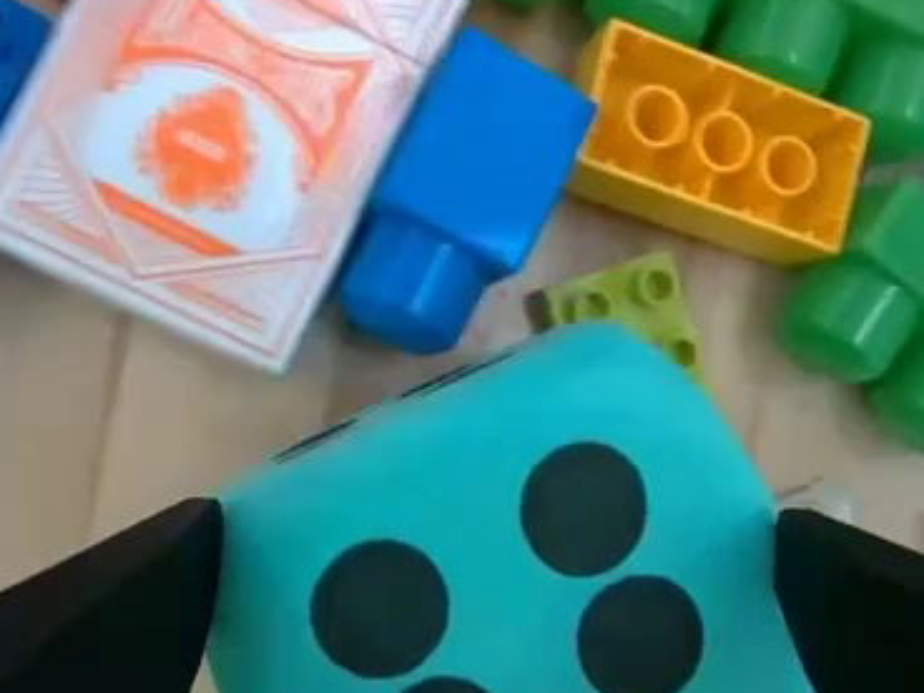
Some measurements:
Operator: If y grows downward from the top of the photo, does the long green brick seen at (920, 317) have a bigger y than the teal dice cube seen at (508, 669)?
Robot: no
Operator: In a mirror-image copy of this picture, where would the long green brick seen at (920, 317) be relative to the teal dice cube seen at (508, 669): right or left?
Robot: left
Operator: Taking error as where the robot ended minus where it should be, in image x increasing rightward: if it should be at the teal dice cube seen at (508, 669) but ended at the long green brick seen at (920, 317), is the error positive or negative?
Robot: positive
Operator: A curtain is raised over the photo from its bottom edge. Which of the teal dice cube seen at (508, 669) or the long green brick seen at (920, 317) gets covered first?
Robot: the teal dice cube
